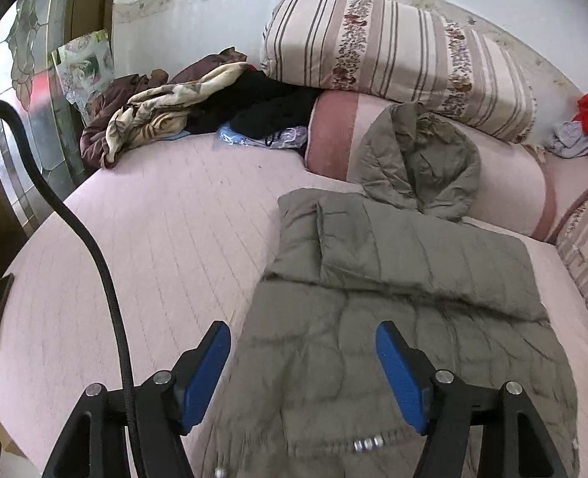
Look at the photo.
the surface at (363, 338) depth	252 mm.
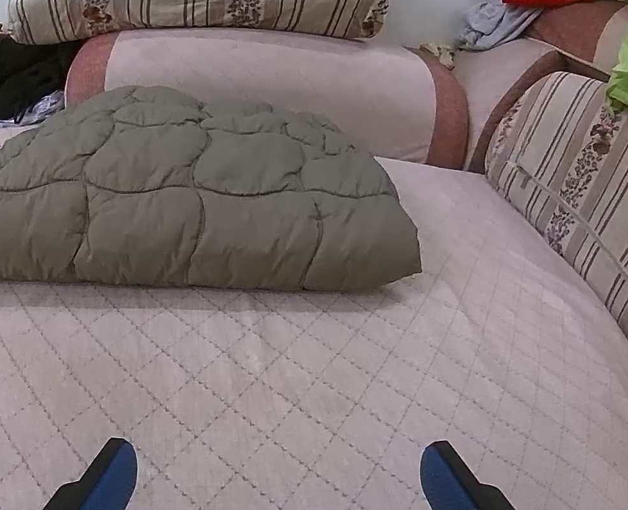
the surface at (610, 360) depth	380 mm.
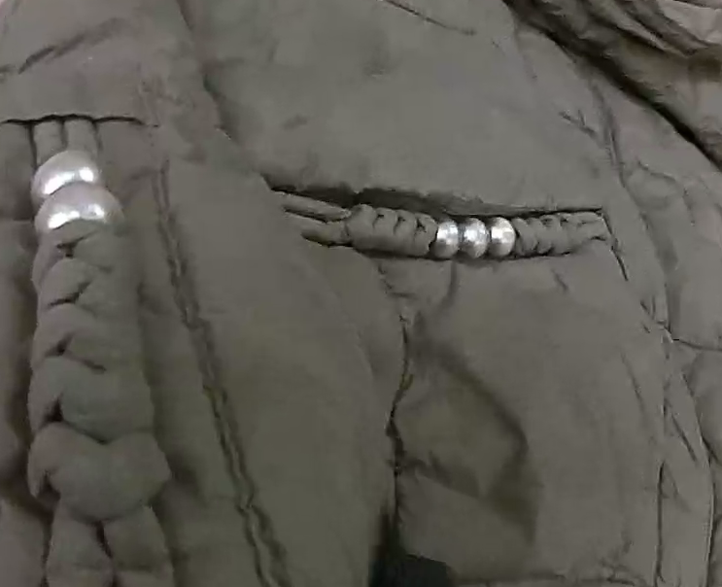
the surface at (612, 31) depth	310 mm.
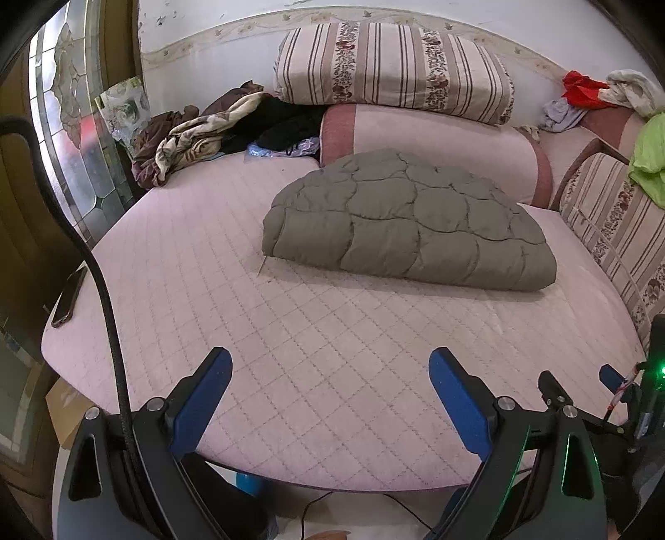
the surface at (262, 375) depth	279 mm.
